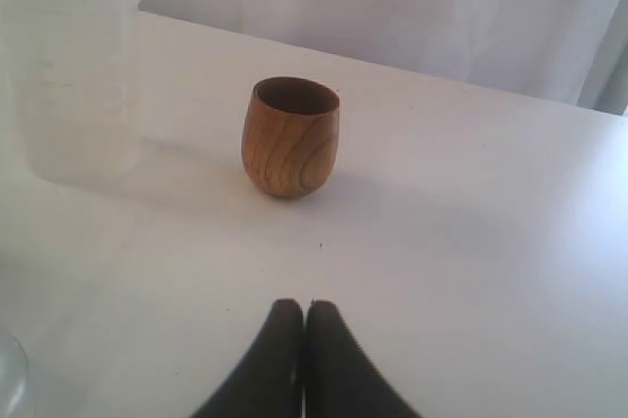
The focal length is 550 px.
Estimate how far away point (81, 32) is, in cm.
35.6
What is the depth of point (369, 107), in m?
0.617
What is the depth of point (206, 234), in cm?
39.5
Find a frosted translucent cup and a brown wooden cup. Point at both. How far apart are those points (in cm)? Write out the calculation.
Frosted translucent cup: at (67, 64), depth: about 36.7 cm
Brown wooden cup: at (290, 135), depth: about 39.6 cm
Offset in the image plane: about 15.2 cm
Depth offset = 39.6 - 36.7 = 2.9 cm
Total distance = sqrt(offset in the image plane^2 + depth offset^2) = sqrt(15.2^2 + 2.9^2) = 15.5 cm
